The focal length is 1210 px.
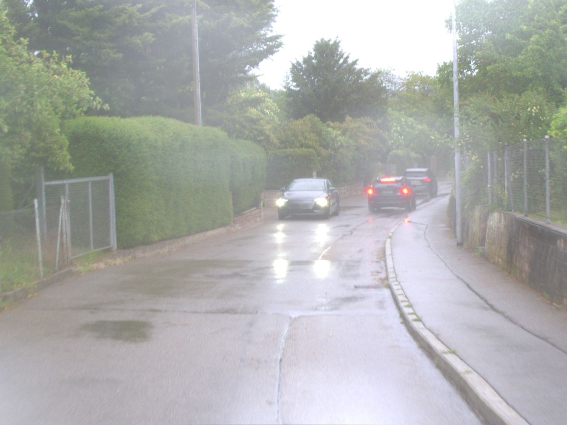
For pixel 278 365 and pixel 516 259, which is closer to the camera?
pixel 278 365

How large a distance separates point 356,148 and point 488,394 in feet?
178

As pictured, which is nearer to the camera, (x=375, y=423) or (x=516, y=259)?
(x=375, y=423)

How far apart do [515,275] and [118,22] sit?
23.9 metres

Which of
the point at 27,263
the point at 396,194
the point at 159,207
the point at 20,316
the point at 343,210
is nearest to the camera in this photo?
the point at 20,316

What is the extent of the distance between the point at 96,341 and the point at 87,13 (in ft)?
91.4

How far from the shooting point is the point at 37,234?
19780 millimetres

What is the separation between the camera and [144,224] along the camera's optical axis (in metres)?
24.3

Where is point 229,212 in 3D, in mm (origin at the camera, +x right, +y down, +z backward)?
(-1540, 3, -34287)

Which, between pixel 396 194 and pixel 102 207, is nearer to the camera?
pixel 102 207

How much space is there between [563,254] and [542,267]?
60.9 inches

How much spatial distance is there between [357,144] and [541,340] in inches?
2070

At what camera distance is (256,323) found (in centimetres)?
1302

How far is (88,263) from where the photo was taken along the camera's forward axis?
2004cm

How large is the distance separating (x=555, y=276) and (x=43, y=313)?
596cm

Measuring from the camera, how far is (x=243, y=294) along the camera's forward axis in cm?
1572

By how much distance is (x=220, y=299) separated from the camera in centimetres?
1522

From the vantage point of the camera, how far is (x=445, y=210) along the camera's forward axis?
40.7 metres

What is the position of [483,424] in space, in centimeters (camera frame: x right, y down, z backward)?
(128, 135, -777)

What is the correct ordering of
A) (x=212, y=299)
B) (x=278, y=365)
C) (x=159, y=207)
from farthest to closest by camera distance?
(x=159, y=207) > (x=212, y=299) > (x=278, y=365)

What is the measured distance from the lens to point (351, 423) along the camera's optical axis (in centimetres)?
791

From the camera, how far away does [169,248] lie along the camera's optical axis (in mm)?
24855

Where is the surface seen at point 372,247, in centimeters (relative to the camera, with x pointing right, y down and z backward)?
(190, 73, -2578)
